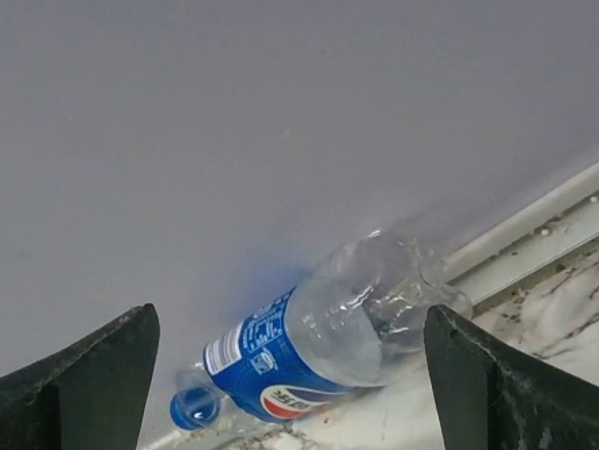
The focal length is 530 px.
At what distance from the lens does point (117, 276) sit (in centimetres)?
26.8

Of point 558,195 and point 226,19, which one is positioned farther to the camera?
point 558,195

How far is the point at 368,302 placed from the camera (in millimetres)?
222

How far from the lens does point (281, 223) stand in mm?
244

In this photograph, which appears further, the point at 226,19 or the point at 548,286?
the point at 548,286

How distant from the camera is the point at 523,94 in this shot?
0.20 meters

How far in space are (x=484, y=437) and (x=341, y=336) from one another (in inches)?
5.17

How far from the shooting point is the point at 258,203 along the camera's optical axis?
0.23 metres

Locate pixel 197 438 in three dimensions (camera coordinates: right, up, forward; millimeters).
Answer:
(-77, -161, 395)

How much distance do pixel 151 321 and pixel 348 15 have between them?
4.32 inches

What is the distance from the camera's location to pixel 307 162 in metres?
0.22

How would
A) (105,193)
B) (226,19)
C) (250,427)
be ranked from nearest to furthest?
1. (226,19)
2. (105,193)
3. (250,427)

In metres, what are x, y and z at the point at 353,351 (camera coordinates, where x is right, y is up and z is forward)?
(0.024, -0.055, 0.228)

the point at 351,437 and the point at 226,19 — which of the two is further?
the point at 351,437

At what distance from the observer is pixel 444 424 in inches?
4.99

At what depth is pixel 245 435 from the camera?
34.4cm

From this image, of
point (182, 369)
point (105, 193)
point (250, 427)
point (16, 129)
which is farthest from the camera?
point (182, 369)

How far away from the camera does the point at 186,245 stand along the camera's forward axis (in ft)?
0.83

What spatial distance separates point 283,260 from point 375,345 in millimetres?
66

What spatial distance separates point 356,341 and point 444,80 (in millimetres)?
111

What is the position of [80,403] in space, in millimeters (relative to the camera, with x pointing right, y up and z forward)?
(-42, -34, 101)

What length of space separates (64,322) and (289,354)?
0.14 meters

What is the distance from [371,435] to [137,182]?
0.531 ft
